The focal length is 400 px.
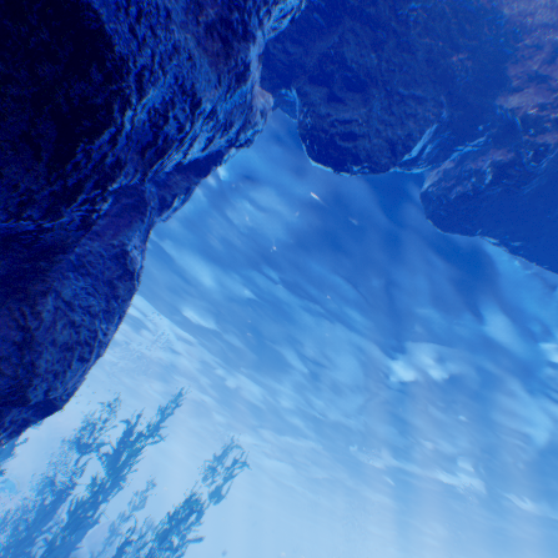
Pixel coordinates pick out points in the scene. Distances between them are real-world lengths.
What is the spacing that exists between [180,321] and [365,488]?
65.4ft

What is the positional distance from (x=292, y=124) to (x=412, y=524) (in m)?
34.0

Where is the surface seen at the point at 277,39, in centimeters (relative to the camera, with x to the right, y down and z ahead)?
(1, -346, 621)

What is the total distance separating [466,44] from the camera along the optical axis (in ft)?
18.1

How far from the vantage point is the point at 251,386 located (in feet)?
76.6

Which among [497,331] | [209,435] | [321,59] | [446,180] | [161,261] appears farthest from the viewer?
[209,435]

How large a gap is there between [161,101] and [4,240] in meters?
1.48

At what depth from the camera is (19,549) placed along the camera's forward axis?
985 cm

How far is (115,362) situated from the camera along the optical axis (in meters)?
32.3

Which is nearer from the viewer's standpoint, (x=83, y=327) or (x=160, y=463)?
(x=83, y=327)

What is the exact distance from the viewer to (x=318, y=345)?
1650 cm

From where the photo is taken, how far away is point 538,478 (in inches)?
648

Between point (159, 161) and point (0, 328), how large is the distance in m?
1.80

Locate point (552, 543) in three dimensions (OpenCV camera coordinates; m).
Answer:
(16.22, 15.73, 21.19)

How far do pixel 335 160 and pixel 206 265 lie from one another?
33.5ft

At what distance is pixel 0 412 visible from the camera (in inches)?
146

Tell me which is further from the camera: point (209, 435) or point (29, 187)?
point (209, 435)

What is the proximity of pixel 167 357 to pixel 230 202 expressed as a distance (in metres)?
16.2

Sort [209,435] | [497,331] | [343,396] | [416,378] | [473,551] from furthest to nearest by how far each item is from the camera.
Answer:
1. [209,435]
2. [473,551]
3. [343,396]
4. [416,378]
5. [497,331]

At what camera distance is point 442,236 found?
32.7ft

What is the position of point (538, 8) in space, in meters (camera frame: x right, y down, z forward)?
(3.11, -3.20, 4.86)

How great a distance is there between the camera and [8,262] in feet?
10.2

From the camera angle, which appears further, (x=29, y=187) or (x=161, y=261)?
(x=161, y=261)
